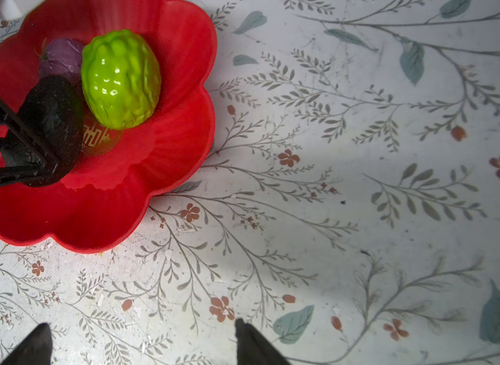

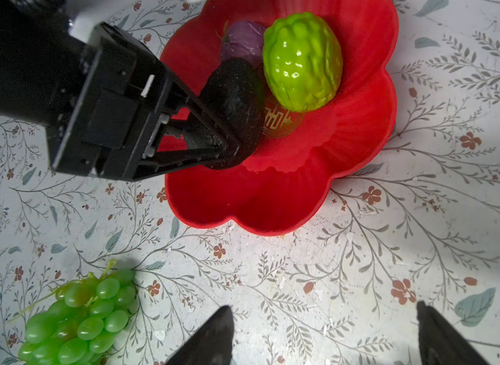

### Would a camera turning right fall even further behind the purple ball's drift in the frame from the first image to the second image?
No.

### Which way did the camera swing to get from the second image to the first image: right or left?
Right.

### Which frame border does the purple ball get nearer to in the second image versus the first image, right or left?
Right.

